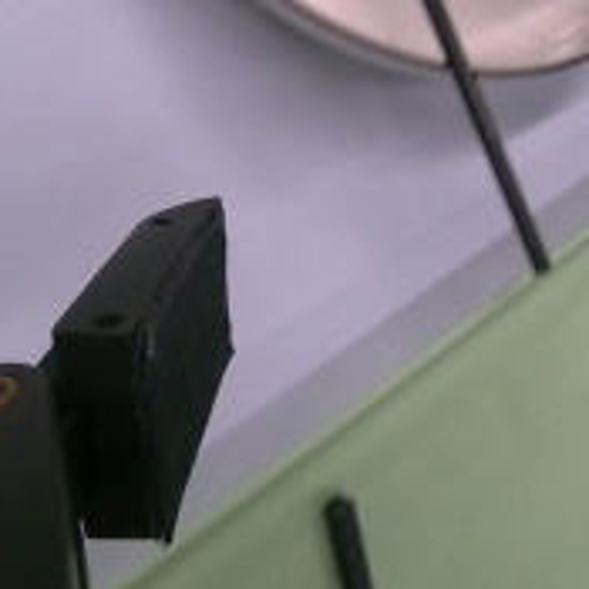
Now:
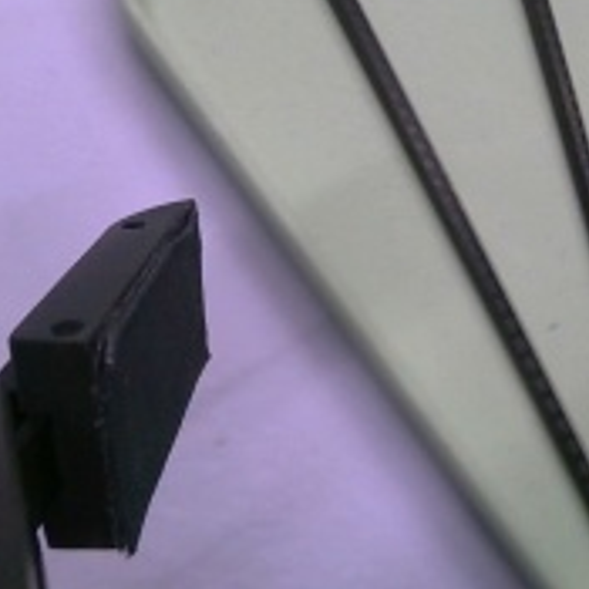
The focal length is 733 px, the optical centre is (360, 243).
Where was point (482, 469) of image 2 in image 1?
out of view
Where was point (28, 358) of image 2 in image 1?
on the gripper
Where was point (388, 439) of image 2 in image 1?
out of view
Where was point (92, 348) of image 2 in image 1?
on the gripper
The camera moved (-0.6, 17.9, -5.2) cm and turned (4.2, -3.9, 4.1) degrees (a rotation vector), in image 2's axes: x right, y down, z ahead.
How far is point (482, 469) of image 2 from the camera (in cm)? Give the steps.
Match in image 1: out of view, so can't triangulate
Estimated depth ≈ 15.4 cm
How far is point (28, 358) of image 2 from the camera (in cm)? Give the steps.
Match in image 1: it moves with the camera, so can't triangulate
Estimated depth ≈ 6.8 cm
